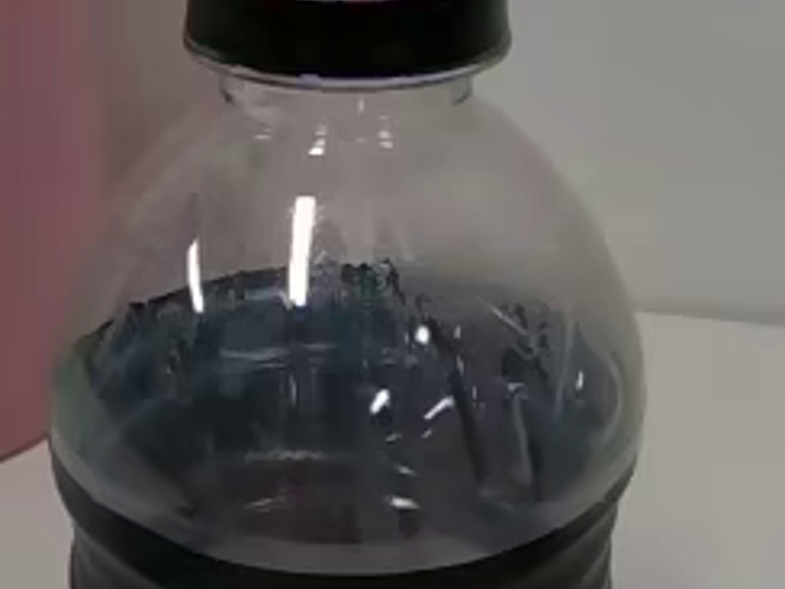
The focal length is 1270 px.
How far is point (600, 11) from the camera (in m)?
0.378
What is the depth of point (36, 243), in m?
0.331
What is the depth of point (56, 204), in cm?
33.6
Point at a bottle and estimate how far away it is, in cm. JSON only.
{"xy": [349, 439], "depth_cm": 11.9}
